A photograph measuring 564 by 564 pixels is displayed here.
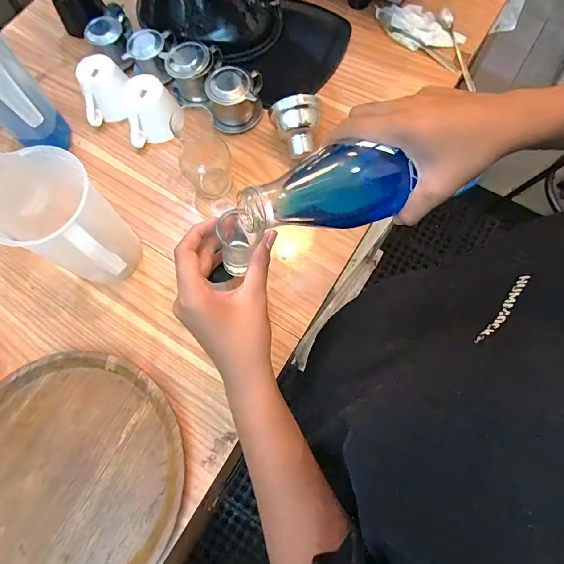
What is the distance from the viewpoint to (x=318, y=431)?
0.50 m

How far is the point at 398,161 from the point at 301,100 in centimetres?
25.6

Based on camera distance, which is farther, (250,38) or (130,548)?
(250,38)

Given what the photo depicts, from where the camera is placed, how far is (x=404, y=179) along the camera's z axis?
0.33m

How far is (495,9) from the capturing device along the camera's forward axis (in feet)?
2.12

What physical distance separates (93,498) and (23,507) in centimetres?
8.0

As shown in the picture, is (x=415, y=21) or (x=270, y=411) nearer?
(x=270, y=411)

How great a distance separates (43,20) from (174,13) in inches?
11.41

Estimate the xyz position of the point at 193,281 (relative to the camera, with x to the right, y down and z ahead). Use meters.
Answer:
(-0.075, 0.000, 0.300)

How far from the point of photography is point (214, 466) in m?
0.44

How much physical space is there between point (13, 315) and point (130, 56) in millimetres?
449

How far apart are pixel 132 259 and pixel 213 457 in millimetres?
300

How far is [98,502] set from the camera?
425 mm

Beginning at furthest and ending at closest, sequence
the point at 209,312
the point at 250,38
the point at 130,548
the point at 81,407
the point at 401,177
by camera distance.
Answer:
the point at 250,38, the point at 81,407, the point at 130,548, the point at 401,177, the point at 209,312

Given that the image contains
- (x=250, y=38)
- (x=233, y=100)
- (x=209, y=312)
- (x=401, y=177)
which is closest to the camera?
(x=209, y=312)

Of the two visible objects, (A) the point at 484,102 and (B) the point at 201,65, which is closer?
(A) the point at 484,102

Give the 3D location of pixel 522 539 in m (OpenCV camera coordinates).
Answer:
(0.182, 0.196, 0.270)

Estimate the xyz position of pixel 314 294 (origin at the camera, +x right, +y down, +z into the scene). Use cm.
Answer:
(4.6, 1.7, 50.3)

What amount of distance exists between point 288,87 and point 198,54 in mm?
180

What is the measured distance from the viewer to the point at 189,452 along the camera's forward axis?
1.450 feet

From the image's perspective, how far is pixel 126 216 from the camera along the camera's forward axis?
21.67 inches

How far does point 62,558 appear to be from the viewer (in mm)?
409

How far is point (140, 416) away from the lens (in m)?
0.45
